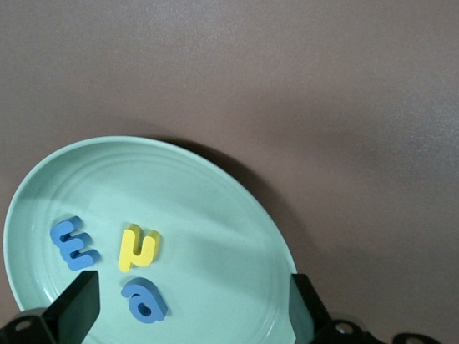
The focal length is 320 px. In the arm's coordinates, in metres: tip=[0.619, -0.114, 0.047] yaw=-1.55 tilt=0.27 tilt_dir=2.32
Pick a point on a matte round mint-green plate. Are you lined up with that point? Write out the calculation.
Matte round mint-green plate: pixel (221, 270)
Where the gripper would land: (213, 245)
Offset right in the picture ≈ 0.005 m
Offset up in the picture ≈ -0.017 m
Picture right, in the arm's axes = (cos(yaw), sin(yaw)) = (cos(-1.55), sin(-1.55)) = (0.021, -1.000)
Picture up, in the arm's axes = (-sin(yaw), cos(yaw)) = (1.000, 0.021)
Move = offset right × picture right + offset up × picture up = 0.005 × (0.021, -1.000) + (-0.017) × (1.000, 0.021) = (-0.017, -0.005) m
Goal = tip + move = (0.619, -0.114) + (-0.017, -0.005) = (0.602, -0.119) m
Length of the move = √((-0.017)² + (-0.005)²) = 0.018 m
Lined up (within 0.02 m)? 0.018 < 0.02, so yes
